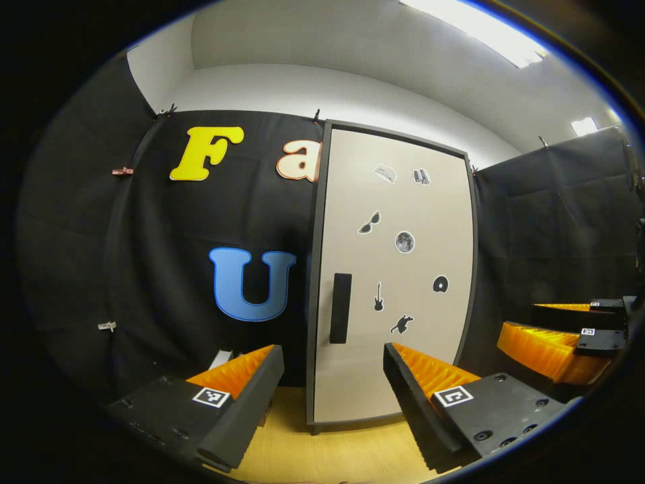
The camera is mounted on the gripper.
(1) What's the camera's distance to pixel (283, 142)? Tell me briefly.
Solution: Pixel (283, 142) has a depth from the camera of 871 millimetres.
(2) What's the depth to pixel (412, 386)? Tell me briefly.
Solution: The camera is separated from pixel (412, 386) by 76 millimetres.
(3) Depth reading at pixel (320, 89)? Answer in a sentence.
Solution: Relative to the camera, pixel (320, 89) sits at a depth of 972 millimetres.
(4) Let me know the depth of pixel (345, 400). Tell me briefly.
Solution: The camera depth at pixel (345, 400) is 371 millimetres.
(5) What is the Euclidean distance between pixel (412, 386) and pixel (334, 265)? Tell me briefly.
Solution: The Euclidean distance from pixel (412, 386) to pixel (334, 265) measures 319 millimetres.
(6) Which is the closer of the two, pixel (334, 265) or pixel (275, 329)? Answer in a sentence.
Solution: Between pixel (334, 265) and pixel (275, 329), the one that comes first in depth is pixel (334, 265).
(7) Measure how far pixel (283, 142) and pixel (275, 329) are from each other. Tell me briefly.
Solution: The distance of pixel (283, 142) from pixel (275, 329) is about 915 millimetres.
